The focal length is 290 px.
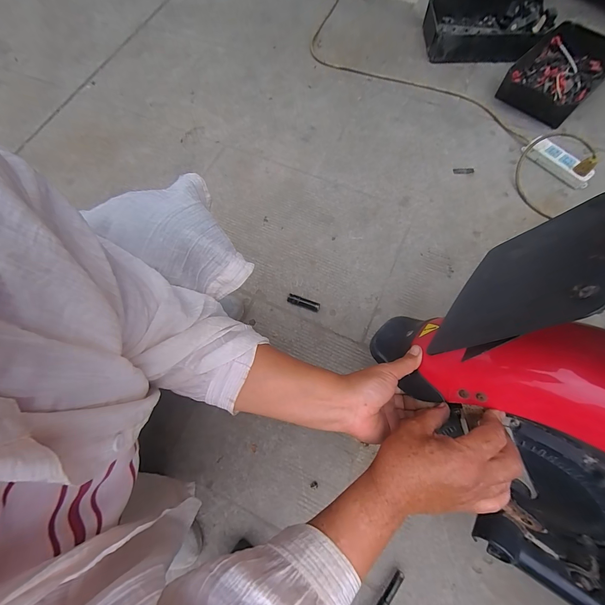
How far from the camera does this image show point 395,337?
414 millimetres

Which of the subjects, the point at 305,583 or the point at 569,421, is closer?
the point at 305,583

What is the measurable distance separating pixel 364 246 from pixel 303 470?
21.09 inches

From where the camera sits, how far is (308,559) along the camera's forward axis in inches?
9.18

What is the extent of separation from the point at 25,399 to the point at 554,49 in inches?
61.41

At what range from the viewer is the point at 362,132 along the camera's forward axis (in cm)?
88.2

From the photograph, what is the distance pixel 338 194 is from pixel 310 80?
49.6cm

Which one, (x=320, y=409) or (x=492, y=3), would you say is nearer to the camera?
(x=320, y=409)

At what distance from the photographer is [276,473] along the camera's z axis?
57.5 cm

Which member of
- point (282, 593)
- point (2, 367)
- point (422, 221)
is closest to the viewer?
point (2, 367)

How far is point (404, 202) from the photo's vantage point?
78.7 cm

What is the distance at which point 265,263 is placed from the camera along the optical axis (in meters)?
0.74

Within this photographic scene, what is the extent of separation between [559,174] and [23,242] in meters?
1.13

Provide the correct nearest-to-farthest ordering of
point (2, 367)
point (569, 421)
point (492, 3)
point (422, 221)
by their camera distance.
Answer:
point (2, 367), point (569, 421), point (422, 221), point (492, 3)

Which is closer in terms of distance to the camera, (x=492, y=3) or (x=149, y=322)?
(x=149, y=322)

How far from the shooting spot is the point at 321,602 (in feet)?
0.72

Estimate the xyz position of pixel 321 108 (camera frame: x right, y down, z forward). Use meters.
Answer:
(0.061, -0.639, 0.945)

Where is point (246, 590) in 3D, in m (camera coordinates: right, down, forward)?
(-0.044, 0.223, 0.222)

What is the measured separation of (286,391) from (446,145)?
91.1 cm

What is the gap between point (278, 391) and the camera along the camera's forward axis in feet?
0.98

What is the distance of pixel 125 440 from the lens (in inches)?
9.40

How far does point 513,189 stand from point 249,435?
3.067ft

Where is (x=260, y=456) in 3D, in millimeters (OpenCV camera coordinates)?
(-85, 315, 586)
